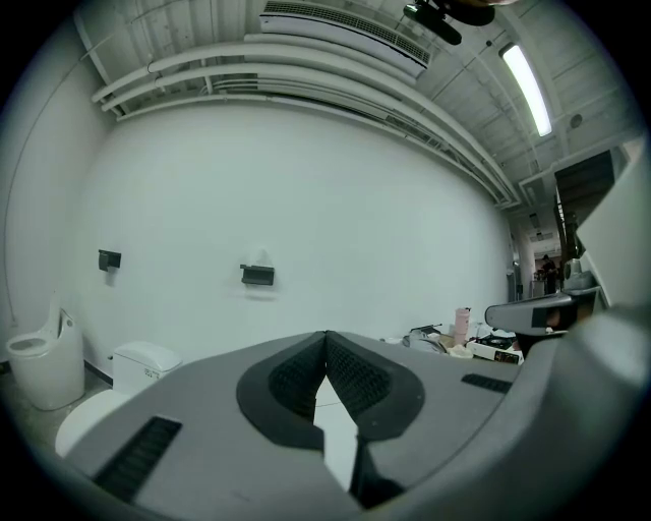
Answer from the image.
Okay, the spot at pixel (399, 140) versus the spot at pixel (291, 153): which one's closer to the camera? The spot at pixel (291, 153)
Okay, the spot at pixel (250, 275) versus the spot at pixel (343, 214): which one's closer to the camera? The spot at pixel (250, 275)
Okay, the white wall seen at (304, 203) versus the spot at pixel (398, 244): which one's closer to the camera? The white wall seen at (304, 203)
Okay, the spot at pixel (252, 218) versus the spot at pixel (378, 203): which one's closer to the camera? The spot at pixel (252, 218)
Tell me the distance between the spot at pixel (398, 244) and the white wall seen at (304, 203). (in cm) 75.1 centimeters
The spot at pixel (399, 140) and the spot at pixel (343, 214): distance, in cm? 123.5 centimeters
